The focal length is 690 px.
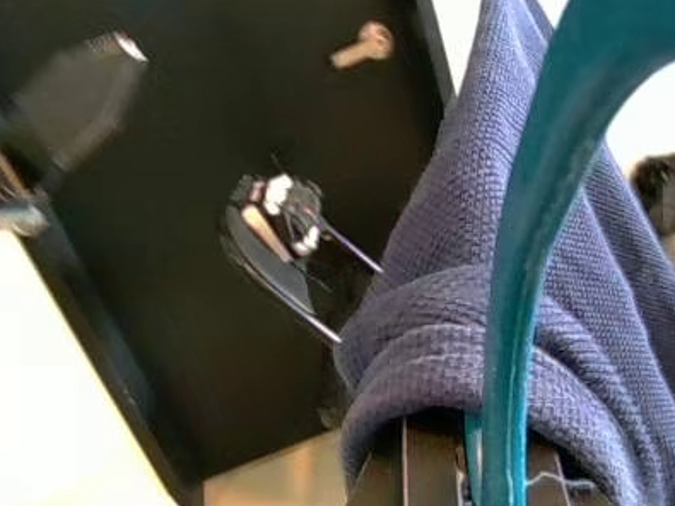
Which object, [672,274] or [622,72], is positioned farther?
[672,274]

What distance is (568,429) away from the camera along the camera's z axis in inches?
3.12

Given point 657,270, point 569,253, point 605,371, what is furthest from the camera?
point 657,270

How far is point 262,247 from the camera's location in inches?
41.32

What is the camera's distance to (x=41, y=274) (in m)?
1.286

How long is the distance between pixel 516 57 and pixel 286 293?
0.875 m

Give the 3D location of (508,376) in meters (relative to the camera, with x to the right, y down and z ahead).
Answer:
(0.016, 0.012, 0.064)

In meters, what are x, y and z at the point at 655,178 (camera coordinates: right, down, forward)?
(0.476, -0.112, 1.002)

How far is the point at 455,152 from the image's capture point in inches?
4.88

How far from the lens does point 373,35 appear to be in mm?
1276

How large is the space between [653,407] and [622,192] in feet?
0.209

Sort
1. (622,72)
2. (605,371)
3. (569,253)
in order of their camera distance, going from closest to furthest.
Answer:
(622,72) → (605,371) → (569,253)

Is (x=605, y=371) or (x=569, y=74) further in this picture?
(x=605, y=371)

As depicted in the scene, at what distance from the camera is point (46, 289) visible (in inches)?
51.24

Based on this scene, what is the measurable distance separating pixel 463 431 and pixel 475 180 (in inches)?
1.94

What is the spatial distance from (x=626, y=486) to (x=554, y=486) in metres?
0.013

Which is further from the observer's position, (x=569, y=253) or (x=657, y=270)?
(x=657, y=270)

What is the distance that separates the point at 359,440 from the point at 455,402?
0.013m

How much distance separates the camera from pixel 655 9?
5.0cm

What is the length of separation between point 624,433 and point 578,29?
6.2cm

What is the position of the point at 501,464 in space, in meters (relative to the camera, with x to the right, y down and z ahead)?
(0.016, 0.021, 0.068)

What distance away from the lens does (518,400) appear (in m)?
0.065

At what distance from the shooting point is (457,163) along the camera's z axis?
0.396ft
